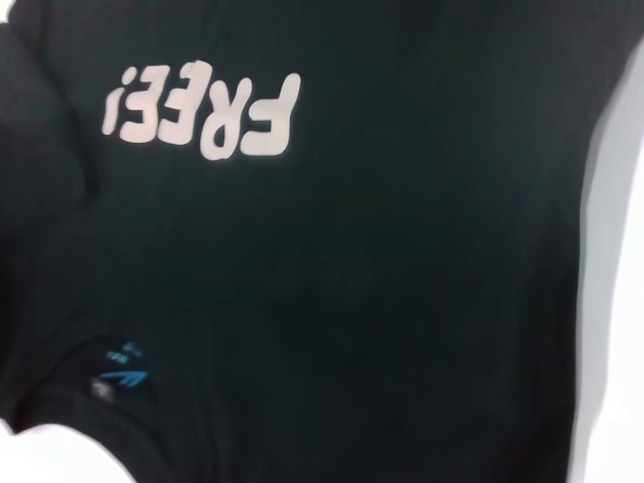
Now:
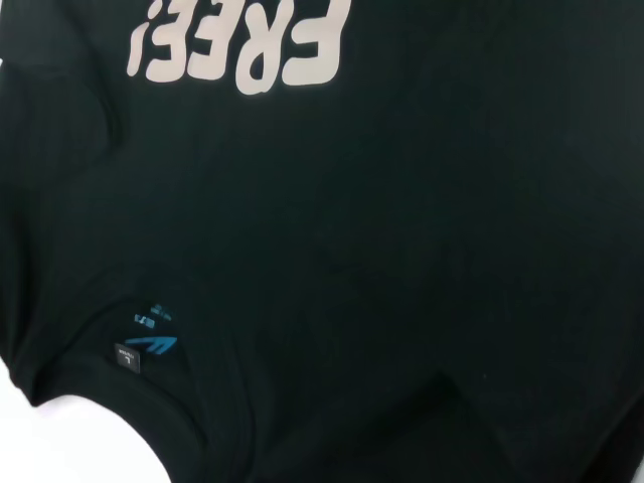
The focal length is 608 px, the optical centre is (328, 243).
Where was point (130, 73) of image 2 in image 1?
[105, 132]
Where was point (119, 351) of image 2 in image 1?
[93, 384]
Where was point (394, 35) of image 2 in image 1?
[333, 120]
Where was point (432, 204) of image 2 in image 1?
[362, 263]
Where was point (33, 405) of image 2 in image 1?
[15, 431]
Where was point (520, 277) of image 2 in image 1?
[428, 324]
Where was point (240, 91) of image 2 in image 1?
[204, 156]
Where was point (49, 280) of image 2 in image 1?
[29, 318]
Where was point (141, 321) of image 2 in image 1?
[114, 357]
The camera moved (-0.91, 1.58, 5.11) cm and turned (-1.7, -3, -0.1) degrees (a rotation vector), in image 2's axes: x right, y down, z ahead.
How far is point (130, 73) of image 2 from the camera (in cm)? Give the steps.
Same point in image 1: (105, 132)
Lens distortion: small
Corrected for the turn = (105, 132) rotated by (1.7, 3, 0.1) degrees = (139, 115)
Disparity in y = 115 - 73 = 42 px
Pixels from centre = 115 - 243 = -128 px
Depth = (focal length * move down - pixels from centre * move ahead) / disparity = (608 * 1.58 - (-128) * 5.11) / 42 = (960.64 - (-654.08)) / 42 = 1614.72 / 42 = 38.4 cm
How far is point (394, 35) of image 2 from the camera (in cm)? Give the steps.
Same point in image 1: (333, 120)
Lens distortion: small
Corrected for the turn = (333, 120) rotated by (1.7, 3, 0.1) degrees = (365, 101)
Disparity in y = 101 - 35 = 66 px
Pixels from centre = 101 - 243 = -142 px
Depth = (focal length * move down - pixels from centre * move ahead) / disparity = (608 * 1.58 - (-142) * 5.11) / 66 = (960.64 - (-725.62)) / 66 = 1686.26 / 66 = 25.5 cm
